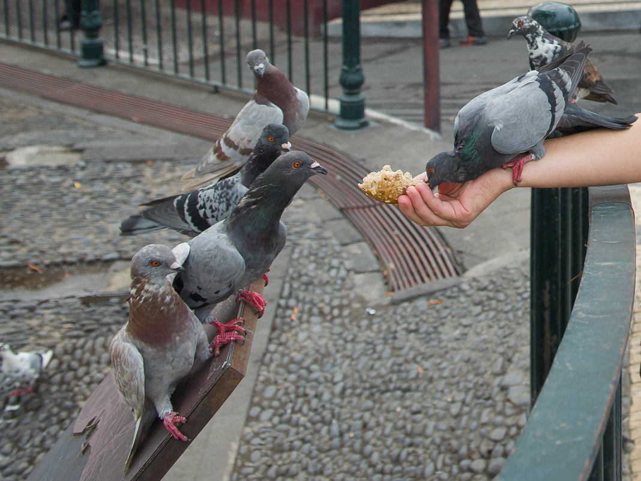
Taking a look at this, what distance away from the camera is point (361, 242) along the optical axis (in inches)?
188

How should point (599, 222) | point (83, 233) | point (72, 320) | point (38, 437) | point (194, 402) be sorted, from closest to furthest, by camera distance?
point (599, 222), point (194, 402), point (38, 437), point (72, 320), point (83, 233)

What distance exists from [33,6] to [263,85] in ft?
31.6

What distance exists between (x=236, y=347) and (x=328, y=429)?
4.31 feet

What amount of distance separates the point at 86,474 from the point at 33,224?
9.81 ft

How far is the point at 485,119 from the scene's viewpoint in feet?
7.90

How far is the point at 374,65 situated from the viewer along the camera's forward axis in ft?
31.2

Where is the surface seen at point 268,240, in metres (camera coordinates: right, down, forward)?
(-0.19, 0.00, 2.52)

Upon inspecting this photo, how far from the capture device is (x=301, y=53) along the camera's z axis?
33.1ft

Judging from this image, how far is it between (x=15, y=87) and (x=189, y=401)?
661 cm

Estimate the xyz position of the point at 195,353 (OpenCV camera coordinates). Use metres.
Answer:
(-0.44, 0.39, 2.44)

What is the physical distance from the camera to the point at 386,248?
15.4 ft

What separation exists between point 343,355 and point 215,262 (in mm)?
1550

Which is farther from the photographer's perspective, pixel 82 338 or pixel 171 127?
pixel 171 127

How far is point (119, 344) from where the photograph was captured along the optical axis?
2254mm

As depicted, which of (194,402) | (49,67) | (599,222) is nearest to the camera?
(599,222)

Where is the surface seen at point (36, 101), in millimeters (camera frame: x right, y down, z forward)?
(-2973, -1450, 7281)

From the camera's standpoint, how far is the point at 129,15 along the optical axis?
793cm

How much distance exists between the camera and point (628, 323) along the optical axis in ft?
3.38

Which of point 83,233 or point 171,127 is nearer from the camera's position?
point 83,233

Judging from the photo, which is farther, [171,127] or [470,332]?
[171,127]

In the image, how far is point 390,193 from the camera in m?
2.36

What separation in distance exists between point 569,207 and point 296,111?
1626 millimetres
